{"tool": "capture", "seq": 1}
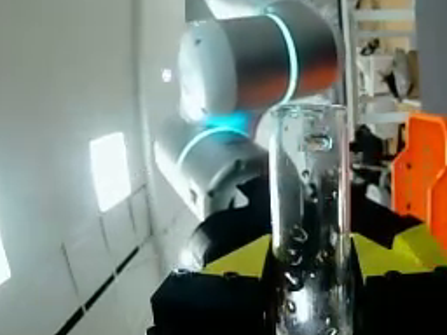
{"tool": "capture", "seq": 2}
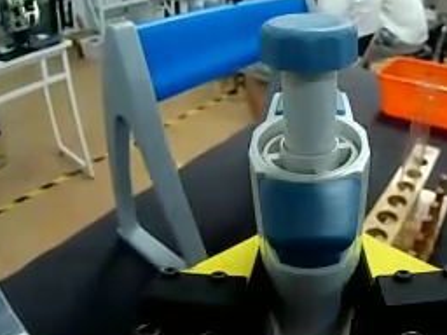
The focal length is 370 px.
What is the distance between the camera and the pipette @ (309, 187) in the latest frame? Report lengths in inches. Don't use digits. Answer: Three inches.
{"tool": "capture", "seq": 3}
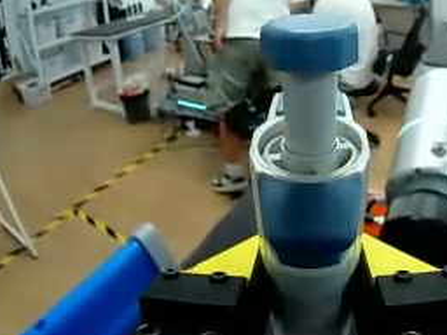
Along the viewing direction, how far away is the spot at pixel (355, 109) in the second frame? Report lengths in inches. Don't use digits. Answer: Twenty-nine inches.
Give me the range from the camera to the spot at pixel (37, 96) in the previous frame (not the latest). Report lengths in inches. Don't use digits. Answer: One hundred twenty-three inches.
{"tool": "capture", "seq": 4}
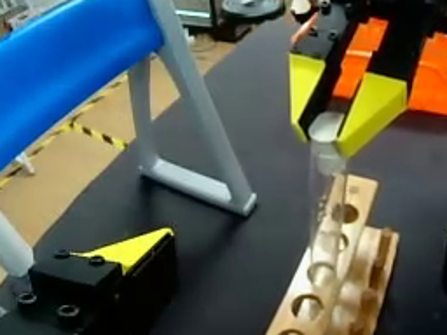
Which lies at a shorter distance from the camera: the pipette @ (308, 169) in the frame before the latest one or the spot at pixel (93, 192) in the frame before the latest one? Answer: The pipette @ (308, 169) in the frame before the latest one.
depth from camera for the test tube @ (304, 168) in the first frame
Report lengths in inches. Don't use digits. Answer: Four inches.
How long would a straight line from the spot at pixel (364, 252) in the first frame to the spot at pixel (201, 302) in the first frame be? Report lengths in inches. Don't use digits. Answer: Two inches.
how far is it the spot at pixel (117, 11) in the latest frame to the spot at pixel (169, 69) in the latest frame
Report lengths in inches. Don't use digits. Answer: Three inches.
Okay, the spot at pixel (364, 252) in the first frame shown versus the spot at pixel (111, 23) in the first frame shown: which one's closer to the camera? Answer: The spot at pixel (364, 252) in the first frame shown.
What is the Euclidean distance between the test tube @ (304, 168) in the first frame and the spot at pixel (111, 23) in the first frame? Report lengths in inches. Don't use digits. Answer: One hundred forty inches.
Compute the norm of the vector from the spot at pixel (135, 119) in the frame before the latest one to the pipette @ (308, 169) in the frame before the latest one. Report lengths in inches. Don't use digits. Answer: One hundred twenty-four inches.
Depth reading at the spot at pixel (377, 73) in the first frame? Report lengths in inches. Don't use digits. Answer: One hundred four inches.
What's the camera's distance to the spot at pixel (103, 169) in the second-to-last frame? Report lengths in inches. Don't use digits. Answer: Ninety-nine inches.
